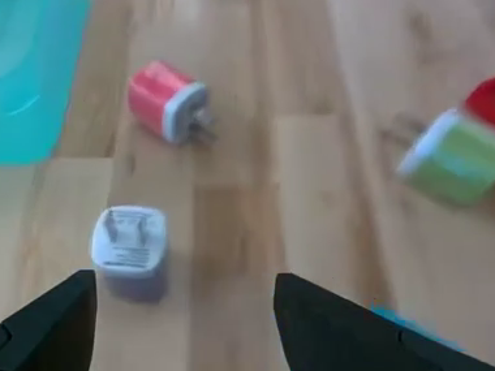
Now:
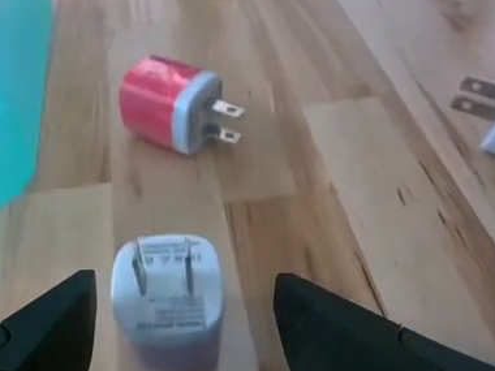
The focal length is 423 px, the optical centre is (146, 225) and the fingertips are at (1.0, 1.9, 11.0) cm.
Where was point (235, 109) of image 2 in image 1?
[205, 119]
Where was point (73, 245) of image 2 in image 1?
[77, 202]
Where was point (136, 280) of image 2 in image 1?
[107, 233]
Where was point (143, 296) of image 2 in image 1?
[112, 244]
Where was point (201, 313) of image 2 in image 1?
[145, 259]
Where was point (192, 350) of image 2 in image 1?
[139, 283]
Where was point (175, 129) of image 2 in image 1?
[164, 125]
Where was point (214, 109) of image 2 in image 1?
[198, 113]
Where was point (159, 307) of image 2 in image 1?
[118, 252]
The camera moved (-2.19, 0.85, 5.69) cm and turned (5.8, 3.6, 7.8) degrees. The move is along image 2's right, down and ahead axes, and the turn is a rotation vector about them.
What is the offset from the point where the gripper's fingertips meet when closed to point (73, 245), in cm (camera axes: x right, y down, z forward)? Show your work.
In image 1: (77, 202)
Lens distortion: small
Without the rotation = (77, 202) rotated by (-5.8, -3.6, -7.8) degrees = (50, 256)
Parallax in x = 50 - 73 = -23 px
Pixels from centre = 50 - 146 = -96 px
Depth = (focal length * move right - pixels from centre * move ahead) / parallax = (423 * (-2.19) - (-96) * 5.69) / (-23) = (-926.37 - (-546.24)) / (-23) = -380.13 / (-23) = 16.5 cm
Right of the camera = (x - centre x) * depth / focal length = (73 - 146) * 16.5 / 423 = -2.8 cm
Down from the camera = (y - centre y) * depth / focal length = (245 - 225) * 16.5 / 423 = 0.8 cm
Offset = (right, down, depth) - fingertips = (-2.8, 0.8, 16.5) - (1.0, 1.9, 11.0) = (-3.8, -1.1, 5.5) cm
Would the fingertips close on that exact spot? no
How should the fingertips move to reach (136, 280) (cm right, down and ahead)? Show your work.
In image 1: (107, 233)
Lens distortion: small
Without the rotation = (107, 233) rotated by (-5.8, -3.6, -7.8) degrees = (84, 283)
Parallax in x = 84 - 136 = -52 px
Pixels from centre = 84 - 146 = -62 px
Depth = (focal length * move right - pixels from centre * move ahead) / parallax = (423 * (-2.19) - (-62) * 5.69) / (-52) = (-926.37 - (-352.78)) / (-52) = -573.59 / (-52) = 11.0 cm
Right of the camera = (x - centre x) * depth / focal length = (136 - 146) * 11.0 / 423 = -0.3 cm
Down from the camera = (y - centre y) * depth / focal length = (280 - 225) * 11.0 / 423 = 1.4 cm
Offset = (right, down, depth) - fingertips = (-0.3, 1.4, 11.0) - (1.0, 1.9, 11.0) = (-1.3, -0.5, 0.0) cm
Would the fingertips close on that exact spot? yes
